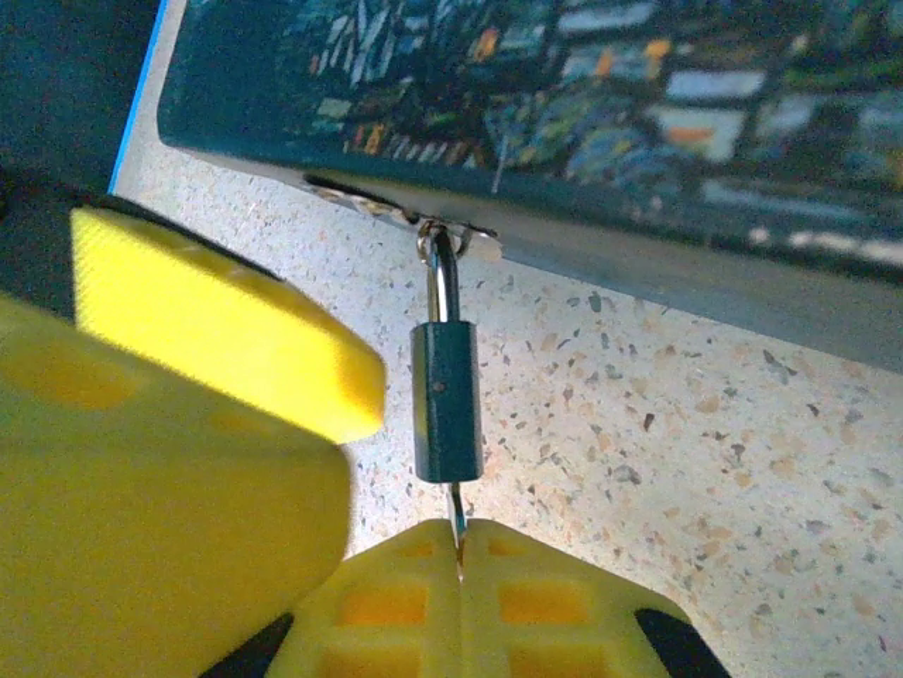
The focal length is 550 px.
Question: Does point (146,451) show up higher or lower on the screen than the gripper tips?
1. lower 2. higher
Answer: 2. higher

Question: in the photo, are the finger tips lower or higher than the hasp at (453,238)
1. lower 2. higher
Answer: 1. lower

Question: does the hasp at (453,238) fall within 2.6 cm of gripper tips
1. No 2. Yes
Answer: 1. No

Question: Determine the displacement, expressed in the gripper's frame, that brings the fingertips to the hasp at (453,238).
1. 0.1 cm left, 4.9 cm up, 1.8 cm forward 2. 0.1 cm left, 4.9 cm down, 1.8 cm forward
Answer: 1. 0.1 cm left, 4.9 cm up, 1.8 cm forward

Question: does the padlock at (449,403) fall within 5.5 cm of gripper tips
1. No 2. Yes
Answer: 2. Yes

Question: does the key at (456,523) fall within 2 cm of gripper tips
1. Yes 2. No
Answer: 1. Yes

